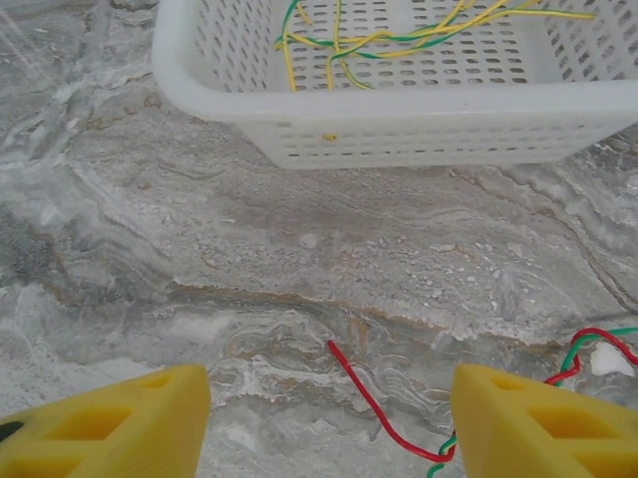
Depth-wise, along the approach, the white basket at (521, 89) lies in front of the fingers by 9.1 cm.
The alignment correction needed for the white basket in the gripper's frame is 7.4 cm right and 6.0 cm up.
